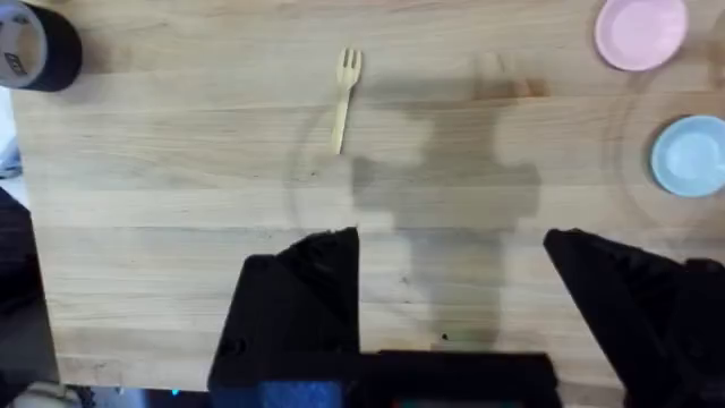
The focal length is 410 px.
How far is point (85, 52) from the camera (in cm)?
47.5
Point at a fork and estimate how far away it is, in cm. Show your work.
Position in the image: (351, 56)
Opposite edges: (335, 151), (352, 50)
Size in pixels = √((352 - 335)² + (151 - 50)²) = 102 px
Actual size ≈ 10.7 cm
Distance from the camera = focal length · actual size / size in pixels = 410 · 10.7 / 102 = 43.0 cm
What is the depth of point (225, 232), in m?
0.49
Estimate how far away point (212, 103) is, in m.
0.47
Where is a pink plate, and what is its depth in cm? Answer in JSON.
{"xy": [640, 30], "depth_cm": 39.5}
